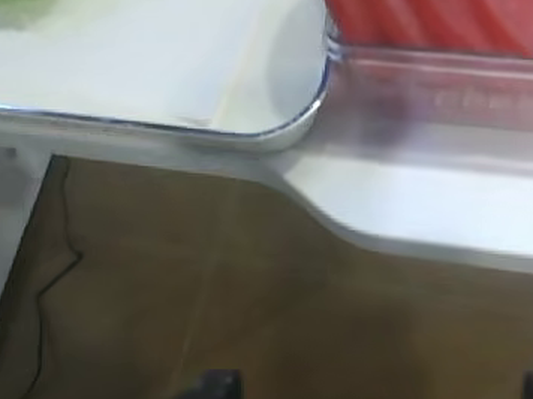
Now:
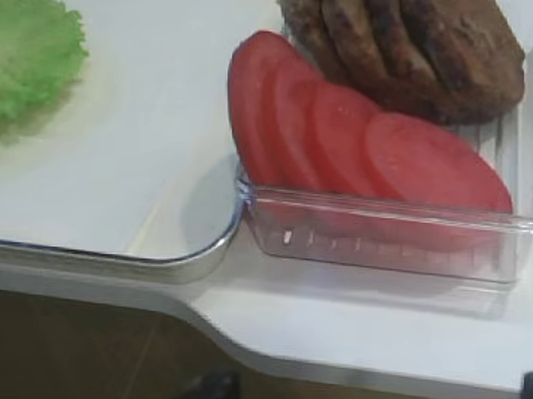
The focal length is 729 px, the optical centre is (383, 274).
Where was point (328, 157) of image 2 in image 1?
[431, 2]
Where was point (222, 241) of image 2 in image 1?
[312, 109]
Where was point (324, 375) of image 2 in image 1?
[429, 252]
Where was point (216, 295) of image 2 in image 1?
[309, 164]
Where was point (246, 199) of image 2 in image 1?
[336, 58]
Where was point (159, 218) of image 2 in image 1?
[242, 74]
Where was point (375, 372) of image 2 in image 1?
[485, 250]
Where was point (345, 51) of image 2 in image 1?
out of view
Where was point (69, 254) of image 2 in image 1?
[151, 127]
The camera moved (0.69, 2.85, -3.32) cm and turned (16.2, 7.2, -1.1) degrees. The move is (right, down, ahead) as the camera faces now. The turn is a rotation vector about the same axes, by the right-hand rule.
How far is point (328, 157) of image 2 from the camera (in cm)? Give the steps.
Match in image 1: (431, 2)
Lens distortion: small
Corrected for the turn = (431, 2) rotated by (-16.2, -7.2, 1.1) degrees = (342, 220)
Shift in y = 220 − 157 = 63 px
Pixels from centre = 220 − 274 = -54 px
Depth = (focal length × move down − pixels from centre × move ahead) / shift = (729 × 2.85 − (-54) × (-3.32)) / 63 = (2077.65 − 179.28) / 63 = 1898.37 / 63 = 30.1 cm
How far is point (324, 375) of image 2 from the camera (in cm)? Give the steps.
Match in image 1: (429, 252)
Lens distortion: small
Corrected for the turn = (429, 252) rotated by (-16.2, -7.2, 1.1) degrees = (335, 462)
Shift in y = 462 − 375 = 87 px
Pixels from centre = 462 − 274 = 188 px
Depth = (focal length × move down − pixels from centre × move ahead) / shift = (729 × 2.85 − 188 × (-3.32)) / 87 = (2077.65 − (-624.16)) / 87 = 2701.81 / 87 = 31.1 cm
